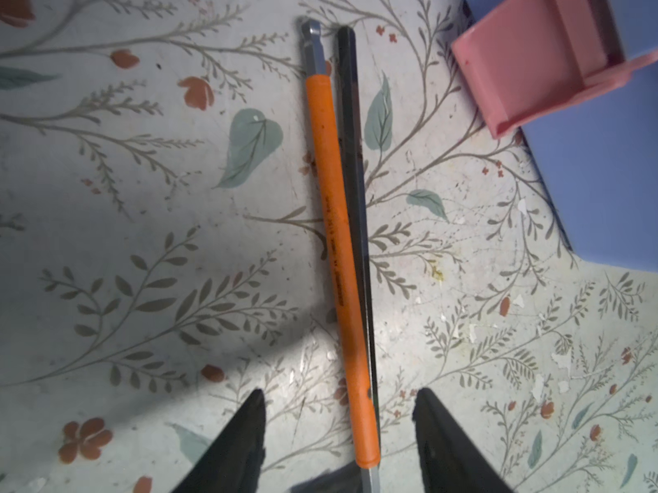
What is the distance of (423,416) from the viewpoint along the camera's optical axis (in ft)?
0.28

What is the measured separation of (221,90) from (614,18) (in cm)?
13.7

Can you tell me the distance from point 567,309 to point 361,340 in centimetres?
15.1

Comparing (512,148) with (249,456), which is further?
(512,148)

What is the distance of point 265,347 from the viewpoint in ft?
0.41

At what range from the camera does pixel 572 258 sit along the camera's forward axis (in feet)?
0.56

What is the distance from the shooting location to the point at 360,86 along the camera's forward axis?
0.410ft

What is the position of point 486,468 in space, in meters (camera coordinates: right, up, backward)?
(0.036, -0.047, -0.061)

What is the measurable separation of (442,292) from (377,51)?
0.12m

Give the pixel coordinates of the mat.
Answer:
(116,214)

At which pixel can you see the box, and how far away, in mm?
(629, 192), 118 mm

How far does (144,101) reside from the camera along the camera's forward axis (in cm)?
10.4

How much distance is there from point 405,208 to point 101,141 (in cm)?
12.5

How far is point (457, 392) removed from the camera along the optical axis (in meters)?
0.15

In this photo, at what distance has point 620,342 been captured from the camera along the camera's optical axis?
0.19m

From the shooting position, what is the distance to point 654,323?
201 millimetres

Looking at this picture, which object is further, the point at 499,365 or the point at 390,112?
the point at 499,365

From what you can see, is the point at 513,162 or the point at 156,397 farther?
the point at 513,162

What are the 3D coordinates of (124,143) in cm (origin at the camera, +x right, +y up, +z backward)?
(-7.4, 3.5, -10.3)
